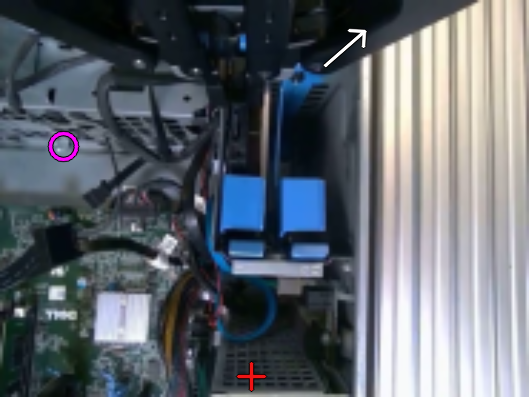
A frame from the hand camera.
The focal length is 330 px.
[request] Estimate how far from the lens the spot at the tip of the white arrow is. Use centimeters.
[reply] 9.1 centimeters
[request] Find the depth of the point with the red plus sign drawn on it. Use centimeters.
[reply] 15.7 centimeters
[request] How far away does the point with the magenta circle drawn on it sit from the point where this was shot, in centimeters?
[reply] 30.0 centimeters
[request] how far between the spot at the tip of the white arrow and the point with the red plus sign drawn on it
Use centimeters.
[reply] 15.3 centimeters
